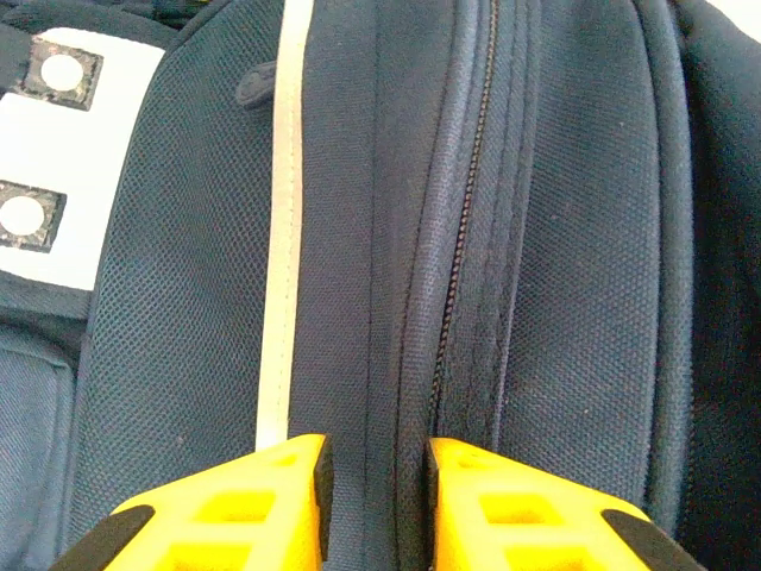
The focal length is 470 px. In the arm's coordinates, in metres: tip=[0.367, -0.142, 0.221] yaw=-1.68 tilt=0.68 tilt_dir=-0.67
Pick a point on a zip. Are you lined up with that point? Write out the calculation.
Zip: pixel (459, 296)
Spot straight below the gripper: (376, 460)
Error right in the picture ≈ 0.011 m
Error up in the picture ≈ 0.032 m
Picture right, in the arm's axes = (cos(yaw), sin(yaw)) = (cos(-1.68), sin(-1.68)) = (-0.109, -0.994)
Picture up, in the arm's axes = (-sin(yaw), cos(yaw)) = (0.994, -0.109)
Move = error right · picture right + error up · picture up = 0.011 · (-0.109, -0.994) + 0.032 · (0.994, -0.109) = (0.031, -0.014) m
Target = tip + move = (0.367, -0.142) + (0.031, -0.014) = (0.398, -0.156) m
Length of the move = √(0.031² + (-0.014)²) = 0.034 m
Lined up (within 0.02 m)? 0.034 ≥ 0.02, so no
